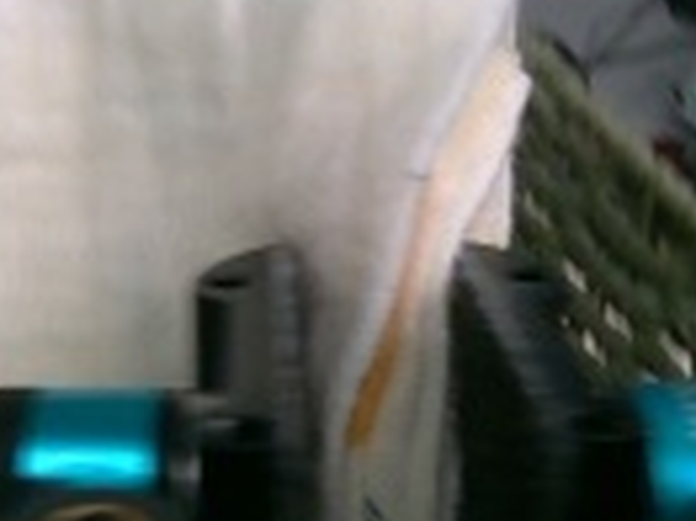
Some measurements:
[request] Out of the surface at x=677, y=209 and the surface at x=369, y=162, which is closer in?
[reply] surface at x=369, y=162
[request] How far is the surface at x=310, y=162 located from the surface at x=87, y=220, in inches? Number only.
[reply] 0.9
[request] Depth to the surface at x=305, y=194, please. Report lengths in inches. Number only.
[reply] 4.3
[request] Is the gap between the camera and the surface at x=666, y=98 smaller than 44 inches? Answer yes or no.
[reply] No.
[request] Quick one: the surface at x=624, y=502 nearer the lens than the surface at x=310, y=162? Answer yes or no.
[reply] Yes.
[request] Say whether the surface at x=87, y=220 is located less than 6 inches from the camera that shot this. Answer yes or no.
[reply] Yes.
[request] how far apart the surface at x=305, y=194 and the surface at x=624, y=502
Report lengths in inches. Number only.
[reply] 1.8
